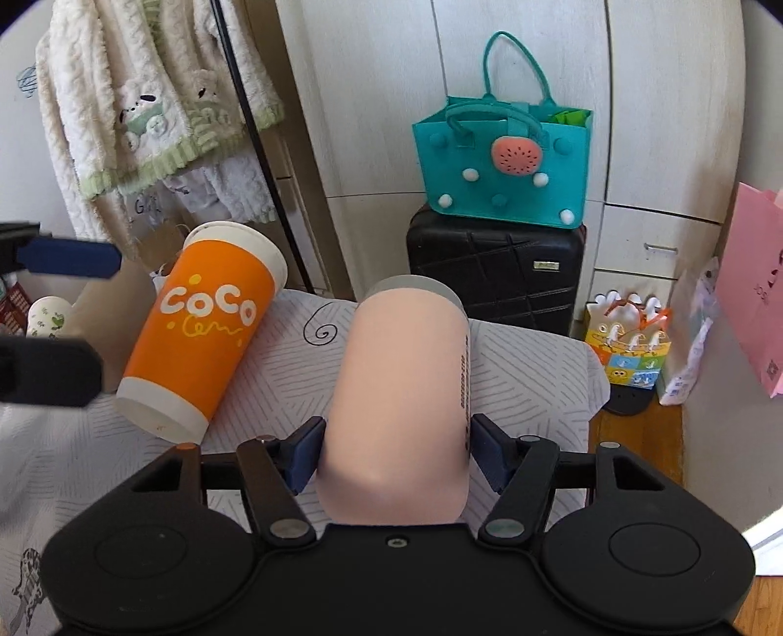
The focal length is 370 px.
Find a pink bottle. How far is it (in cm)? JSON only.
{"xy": [395, 458], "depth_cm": 11.1}
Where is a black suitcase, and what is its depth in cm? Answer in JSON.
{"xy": [509, 272], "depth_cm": 65.8}
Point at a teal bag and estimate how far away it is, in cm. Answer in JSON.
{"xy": [493, 157], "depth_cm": 50.8}
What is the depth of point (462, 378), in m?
0.141
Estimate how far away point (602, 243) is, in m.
0.764
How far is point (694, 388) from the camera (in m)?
0.748
